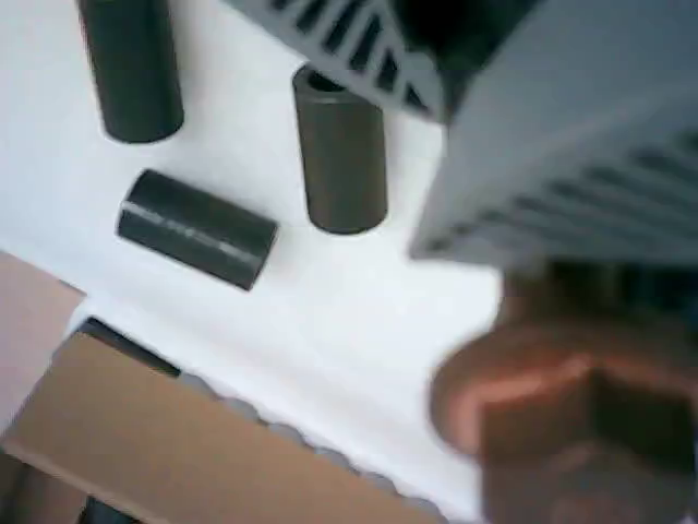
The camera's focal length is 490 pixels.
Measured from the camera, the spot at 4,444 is 17.1 cm away.
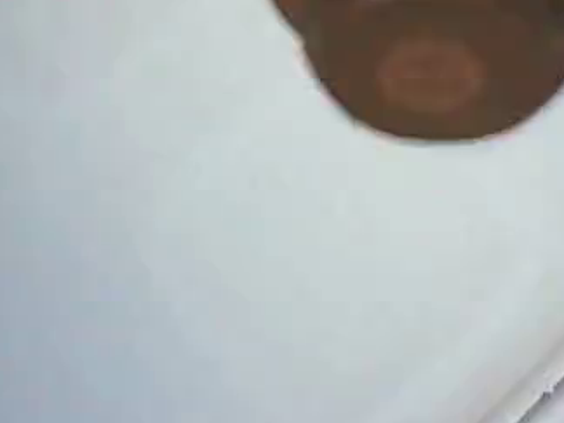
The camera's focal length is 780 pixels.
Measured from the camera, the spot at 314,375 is 29.5 cm away.
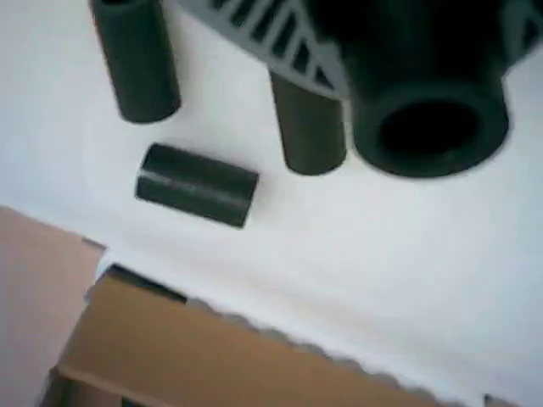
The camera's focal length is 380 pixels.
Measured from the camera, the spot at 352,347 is 19.8 cm away.
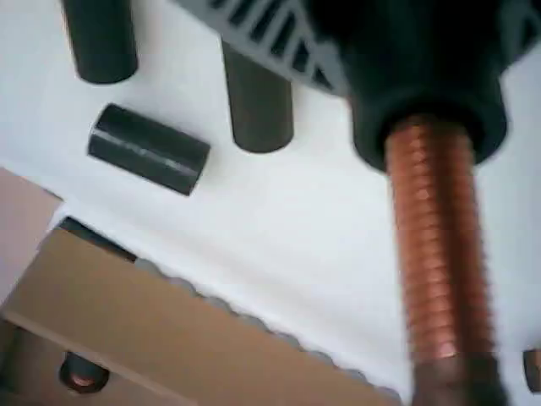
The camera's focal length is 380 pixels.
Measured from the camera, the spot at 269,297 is 21.1 cm away.
